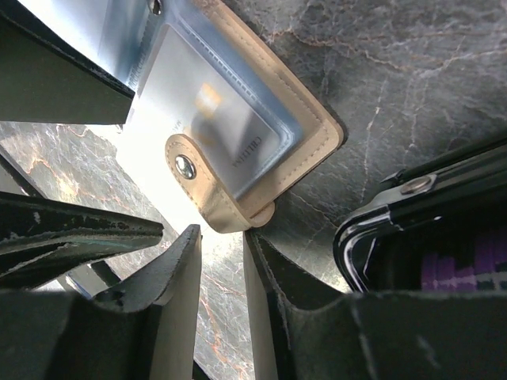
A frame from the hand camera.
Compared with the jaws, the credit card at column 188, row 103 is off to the left.
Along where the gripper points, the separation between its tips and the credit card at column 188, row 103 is 2.1 centimeters.
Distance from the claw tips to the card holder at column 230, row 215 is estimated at 3.1 centimeters.
